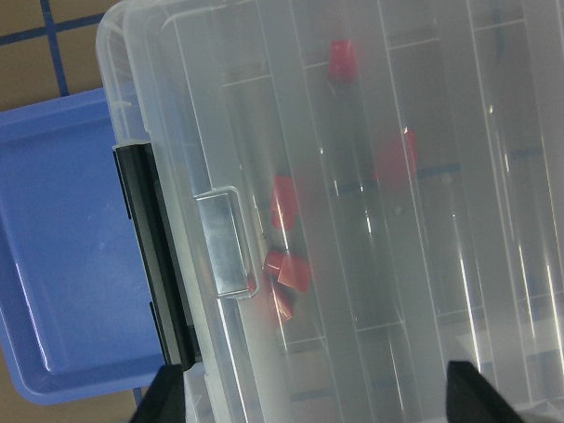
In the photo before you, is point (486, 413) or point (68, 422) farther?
point (68, 422)

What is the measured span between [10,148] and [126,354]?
10.68 inches

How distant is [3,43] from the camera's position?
0.475 m

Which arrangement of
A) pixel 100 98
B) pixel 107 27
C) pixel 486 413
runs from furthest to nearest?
pixel 100 98 > pixel 107 27 > pixel 486 413

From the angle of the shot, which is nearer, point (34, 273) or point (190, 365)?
point (190, 365)

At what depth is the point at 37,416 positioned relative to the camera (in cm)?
51.6

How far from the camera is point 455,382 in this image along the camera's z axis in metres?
0.137

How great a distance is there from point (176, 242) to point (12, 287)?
299 millimetres

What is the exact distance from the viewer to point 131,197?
0.994 feet

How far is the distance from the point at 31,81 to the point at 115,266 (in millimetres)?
226

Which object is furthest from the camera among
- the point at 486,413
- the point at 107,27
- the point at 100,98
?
the point at 100,98

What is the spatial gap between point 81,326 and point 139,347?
0.073 meters

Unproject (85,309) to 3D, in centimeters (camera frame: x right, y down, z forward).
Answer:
(-23.0, 11.4, 50.1)

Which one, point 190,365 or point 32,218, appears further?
point 32,218

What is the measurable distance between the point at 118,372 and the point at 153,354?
4.5 centimetres

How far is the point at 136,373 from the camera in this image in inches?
19.41

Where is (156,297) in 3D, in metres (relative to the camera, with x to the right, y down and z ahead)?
(-0.091, 0.062, 0.312)

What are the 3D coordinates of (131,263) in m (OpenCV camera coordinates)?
(-0.173, 0.060, 0.494)

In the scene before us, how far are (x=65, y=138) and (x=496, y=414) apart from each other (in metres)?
0.495

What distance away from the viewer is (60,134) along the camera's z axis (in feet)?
1.583

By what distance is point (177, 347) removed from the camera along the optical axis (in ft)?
1.027

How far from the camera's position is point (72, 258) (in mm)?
496

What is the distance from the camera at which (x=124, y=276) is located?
496mm
